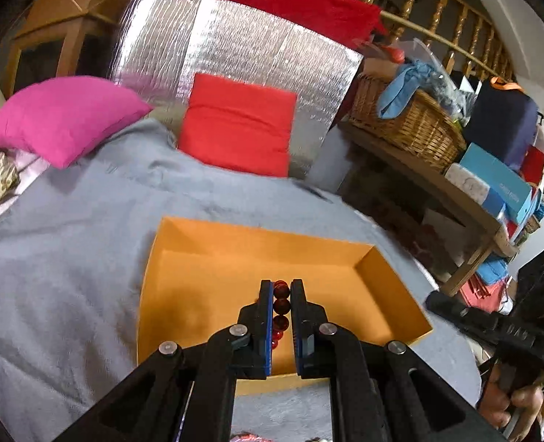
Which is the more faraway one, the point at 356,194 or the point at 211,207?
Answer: point at 356,194
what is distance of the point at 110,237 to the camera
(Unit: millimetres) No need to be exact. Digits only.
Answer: 271
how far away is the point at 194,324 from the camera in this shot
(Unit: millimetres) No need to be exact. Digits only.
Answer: 220
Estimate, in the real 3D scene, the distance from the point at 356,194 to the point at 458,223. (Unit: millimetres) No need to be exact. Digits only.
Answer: 579
